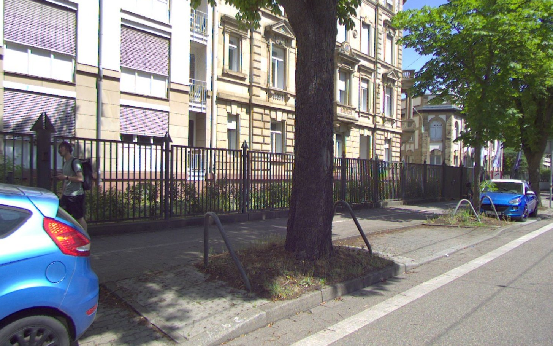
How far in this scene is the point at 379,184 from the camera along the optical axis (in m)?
16.5

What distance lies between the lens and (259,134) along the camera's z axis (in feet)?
62.8

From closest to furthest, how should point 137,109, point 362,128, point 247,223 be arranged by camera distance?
point 247,223, point 137,109, point 362,128

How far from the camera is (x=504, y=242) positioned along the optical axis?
9533mm

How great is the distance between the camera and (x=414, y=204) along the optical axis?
17712mm

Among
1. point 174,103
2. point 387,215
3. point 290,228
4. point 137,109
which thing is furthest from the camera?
point 174,103

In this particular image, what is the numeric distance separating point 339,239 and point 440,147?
35.0m

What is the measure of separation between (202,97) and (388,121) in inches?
684

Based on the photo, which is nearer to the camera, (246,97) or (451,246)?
(451,246)

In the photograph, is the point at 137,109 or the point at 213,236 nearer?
the point at 213,236

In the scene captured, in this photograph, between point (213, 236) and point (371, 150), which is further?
point (371, 150)

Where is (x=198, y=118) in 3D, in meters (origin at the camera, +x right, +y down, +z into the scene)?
(-3.59, -2.43, 17.20)

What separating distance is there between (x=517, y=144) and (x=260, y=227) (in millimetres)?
16044

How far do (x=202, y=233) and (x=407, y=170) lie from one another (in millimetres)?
13006

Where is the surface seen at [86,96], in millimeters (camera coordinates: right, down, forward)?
(-6746, -2594, 12928)

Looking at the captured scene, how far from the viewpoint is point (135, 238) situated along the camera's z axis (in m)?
7.34

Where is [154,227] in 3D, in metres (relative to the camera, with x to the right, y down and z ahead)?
(-2.80, 1.20, 8.47)

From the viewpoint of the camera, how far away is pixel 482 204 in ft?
46.1

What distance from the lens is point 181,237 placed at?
7624 mm

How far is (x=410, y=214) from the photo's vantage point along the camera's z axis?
13.7 m

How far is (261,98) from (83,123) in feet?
29.4

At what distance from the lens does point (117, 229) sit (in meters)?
7.81

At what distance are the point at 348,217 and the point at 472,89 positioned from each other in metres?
5.48
